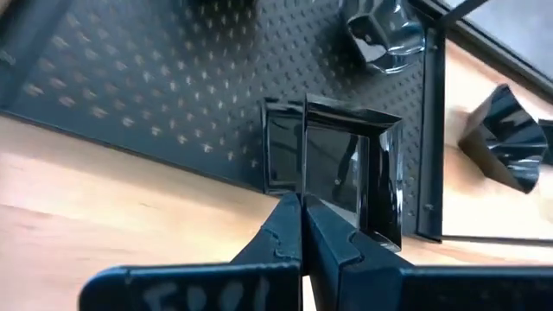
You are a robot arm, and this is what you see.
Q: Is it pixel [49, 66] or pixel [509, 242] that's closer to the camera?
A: pixel [49, 66]
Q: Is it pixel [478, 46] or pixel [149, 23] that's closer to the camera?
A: pixel [149, 23]
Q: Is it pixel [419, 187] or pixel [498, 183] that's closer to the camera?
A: pixel [419, 187]
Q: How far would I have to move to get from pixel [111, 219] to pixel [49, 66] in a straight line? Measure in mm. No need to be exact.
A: 91
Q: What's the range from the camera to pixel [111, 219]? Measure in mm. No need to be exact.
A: 150
